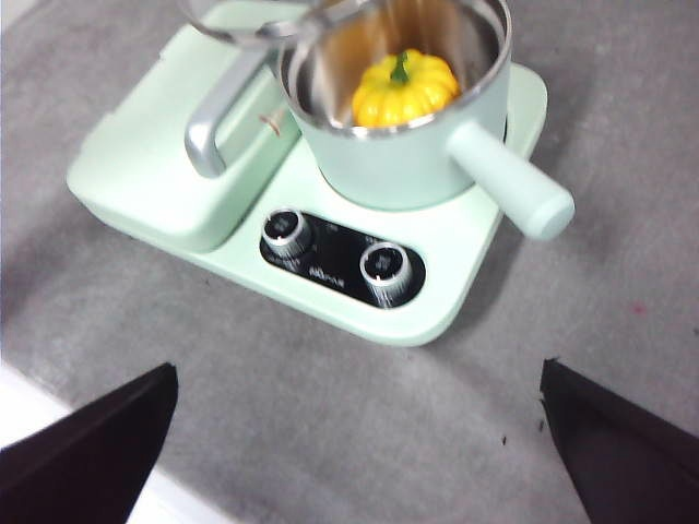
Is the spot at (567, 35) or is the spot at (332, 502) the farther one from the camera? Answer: spot at (567, 35)
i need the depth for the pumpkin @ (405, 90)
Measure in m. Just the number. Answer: 0.35
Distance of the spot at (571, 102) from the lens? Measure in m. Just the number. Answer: 0.45
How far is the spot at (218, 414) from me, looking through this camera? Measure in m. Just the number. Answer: 0.38
